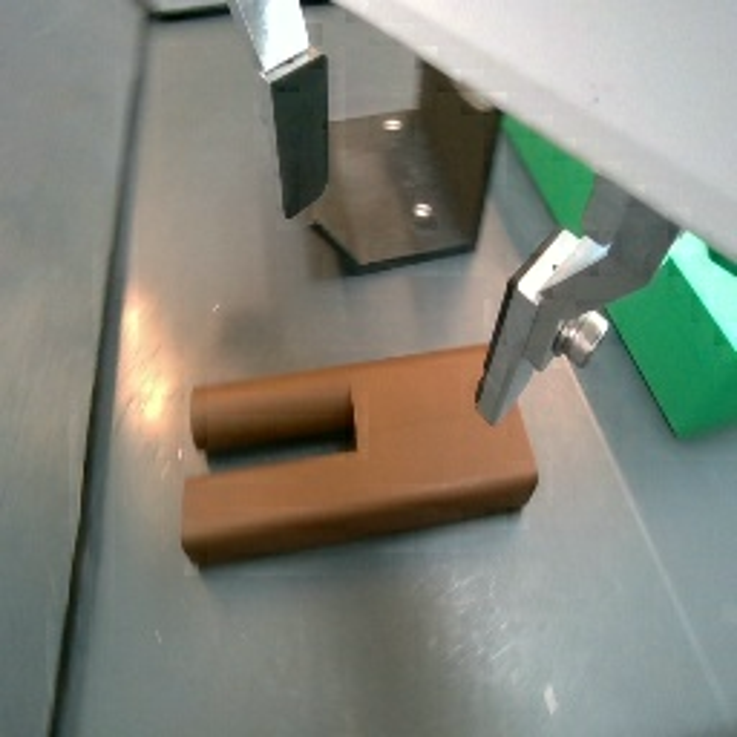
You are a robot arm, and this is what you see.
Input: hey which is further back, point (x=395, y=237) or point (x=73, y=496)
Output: point (x=395, y=237)
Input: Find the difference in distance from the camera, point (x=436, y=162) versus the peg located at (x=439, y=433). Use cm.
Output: 11.6
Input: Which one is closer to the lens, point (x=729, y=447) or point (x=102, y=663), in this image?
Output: point (x=102, y=663)
